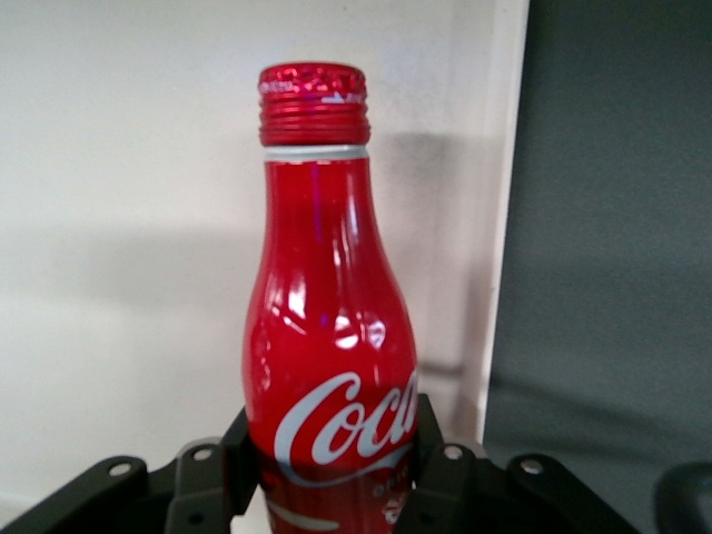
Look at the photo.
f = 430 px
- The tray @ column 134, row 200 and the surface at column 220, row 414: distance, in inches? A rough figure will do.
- ~4 inches
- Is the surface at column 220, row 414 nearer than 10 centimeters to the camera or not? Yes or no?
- no
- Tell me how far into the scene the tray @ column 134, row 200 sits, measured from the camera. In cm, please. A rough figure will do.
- ~18 centimeters
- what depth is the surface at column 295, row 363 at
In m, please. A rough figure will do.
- ~0.10 meters
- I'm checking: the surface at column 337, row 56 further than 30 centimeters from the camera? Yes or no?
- no
